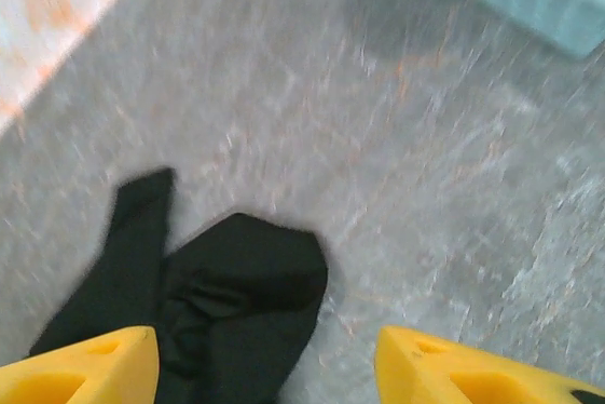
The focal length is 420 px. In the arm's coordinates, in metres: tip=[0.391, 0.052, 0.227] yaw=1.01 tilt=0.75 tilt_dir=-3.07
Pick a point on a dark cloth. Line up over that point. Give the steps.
Dark cloth: at (232, 303)
Spot straight below the gripper: (419, 275)
Offset right in the image: about -0.138 m
Offset up in the image: about -0.025 m
Image right, in the arm's axes = (cos(yaw), sin(yaw)) = (cos(1.01), sin(1.01)) = (0.532, 0.847)
Image up, in the arm's axes = (-sin(yaw), cos(yaw)) = (-0.847, 0.532)
Move = offset right * image right + offset up * image up = -0.138 * (0.532, 0.847) + (-0.025) * (-0.847, 0.532) = (-0.052, -0.130) m
Target = tip + move = (0.391, 0.052) + (-0.052, -0.130) = (0.339, -0.078) m
Distance to move = sqrt((-0.052)^2 + (-0.130)^2) = 0.140 m
Lined up before the move (within 0.02 m)? 0.140 >= 0.02, so no
